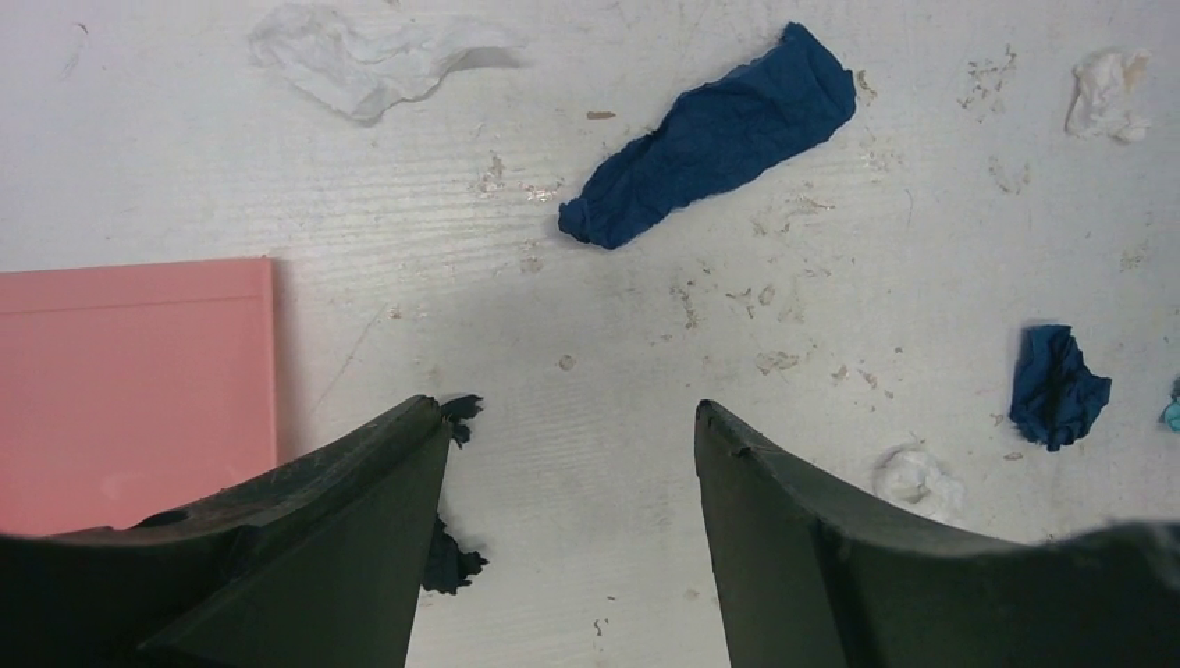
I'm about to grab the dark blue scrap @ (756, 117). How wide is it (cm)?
I'd say 4.5 cm.
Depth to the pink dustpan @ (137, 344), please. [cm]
It's about 24.4 cm away.
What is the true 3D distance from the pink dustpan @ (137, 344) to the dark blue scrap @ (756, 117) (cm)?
~27.7 cm
